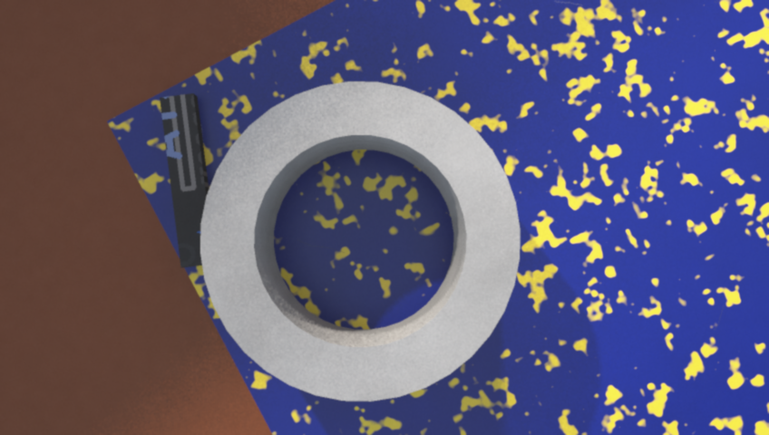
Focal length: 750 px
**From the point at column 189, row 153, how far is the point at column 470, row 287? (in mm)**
130

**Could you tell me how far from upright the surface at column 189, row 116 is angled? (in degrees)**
90

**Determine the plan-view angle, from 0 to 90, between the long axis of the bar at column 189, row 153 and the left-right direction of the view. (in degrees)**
83

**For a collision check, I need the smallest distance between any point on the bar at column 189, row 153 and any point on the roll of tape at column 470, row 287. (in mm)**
5

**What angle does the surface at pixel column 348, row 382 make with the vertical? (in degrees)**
90

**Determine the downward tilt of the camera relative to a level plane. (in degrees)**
89

